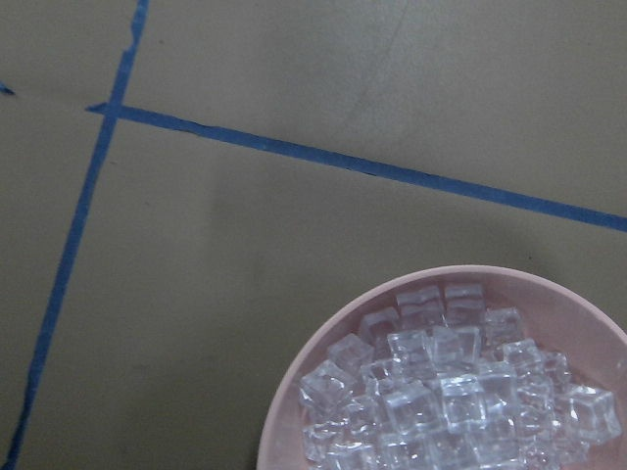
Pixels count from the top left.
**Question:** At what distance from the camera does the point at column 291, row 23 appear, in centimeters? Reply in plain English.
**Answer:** The point at column 291, row 23 lies at roughly 33.3cm from the camera.

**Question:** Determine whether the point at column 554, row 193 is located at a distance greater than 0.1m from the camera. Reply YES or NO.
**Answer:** YES

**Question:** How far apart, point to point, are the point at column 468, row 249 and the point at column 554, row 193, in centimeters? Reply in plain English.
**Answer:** The direct distance between the point at column 468, row 249 and the point at column 554, row 193 works out to 7.4cm.

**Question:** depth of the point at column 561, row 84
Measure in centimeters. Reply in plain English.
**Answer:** The camera sees the point at column 561, row 84 at a depth of 32.9cm.

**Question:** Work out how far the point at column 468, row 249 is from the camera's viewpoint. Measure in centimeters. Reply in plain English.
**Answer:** The camera sees the point at column 468, row 249 at a depth of 31.9cm.

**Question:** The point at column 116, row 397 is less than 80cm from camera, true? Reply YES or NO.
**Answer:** YES

